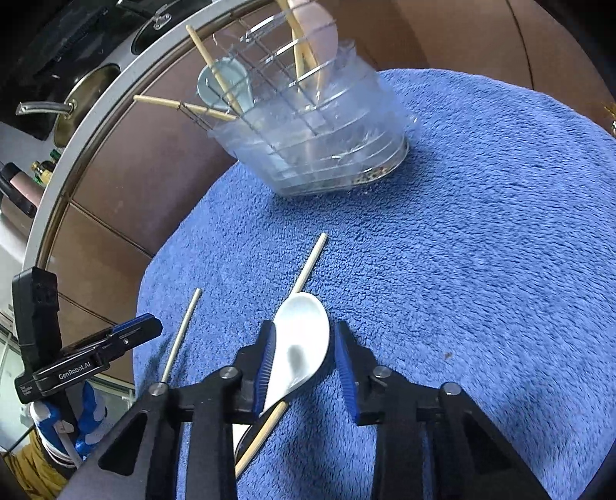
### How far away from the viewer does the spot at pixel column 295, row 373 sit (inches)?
5 inches.

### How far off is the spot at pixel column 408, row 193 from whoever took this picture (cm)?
16 centimetres.

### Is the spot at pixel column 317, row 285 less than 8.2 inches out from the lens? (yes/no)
Yes.

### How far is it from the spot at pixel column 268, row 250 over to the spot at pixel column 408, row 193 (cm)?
13 centimetres.

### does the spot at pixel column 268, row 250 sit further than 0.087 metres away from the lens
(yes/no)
Yes.

